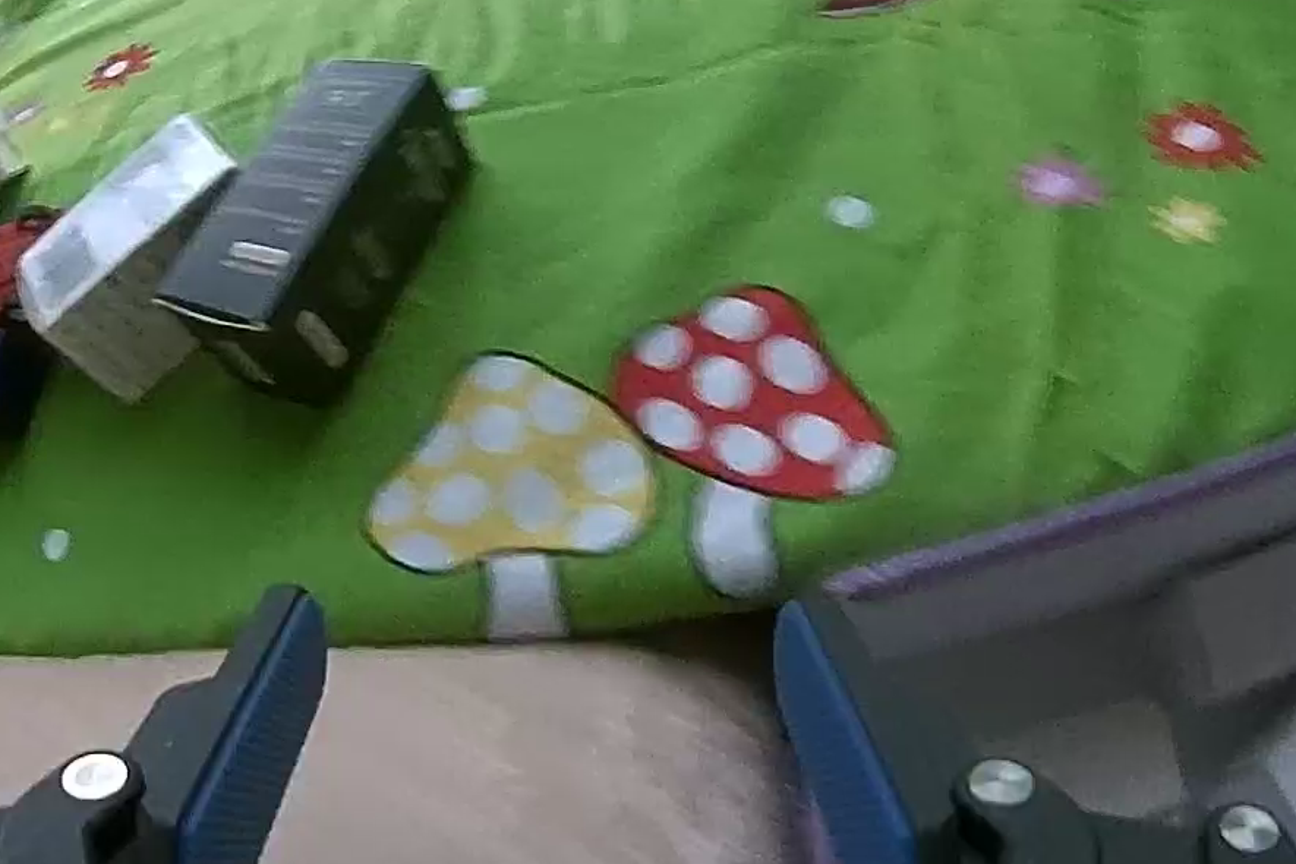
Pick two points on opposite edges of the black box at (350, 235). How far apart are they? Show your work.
True size ~ 5.1 cm
Edge pixels: (244, 164), (409, 274)
Apparent size = sqrt((409 - 244)**2 + (274 - 164)**2) = 198 px
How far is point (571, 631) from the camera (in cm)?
18.3
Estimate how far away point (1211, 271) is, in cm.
17.2
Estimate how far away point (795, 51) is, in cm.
24.0
